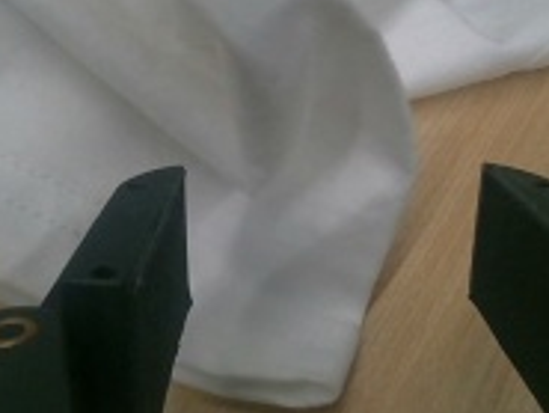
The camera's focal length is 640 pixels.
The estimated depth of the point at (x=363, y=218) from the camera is 4.8 in.
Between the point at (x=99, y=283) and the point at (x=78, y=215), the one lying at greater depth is the point at (x=78, y=215).
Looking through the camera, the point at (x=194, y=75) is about 5.2 in away.
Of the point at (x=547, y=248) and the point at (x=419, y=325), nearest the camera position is the point at (x=547, y=248).
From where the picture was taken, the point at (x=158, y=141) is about 5.2 in away.
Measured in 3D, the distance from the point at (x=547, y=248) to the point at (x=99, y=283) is 2.1 in.
